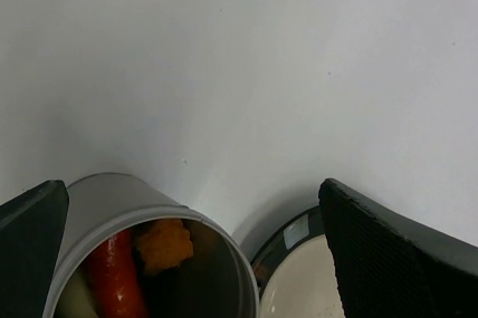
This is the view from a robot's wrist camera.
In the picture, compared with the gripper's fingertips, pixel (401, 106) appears higher.
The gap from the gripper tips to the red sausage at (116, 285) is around 5.0 inches.
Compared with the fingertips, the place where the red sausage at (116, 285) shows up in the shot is lower.
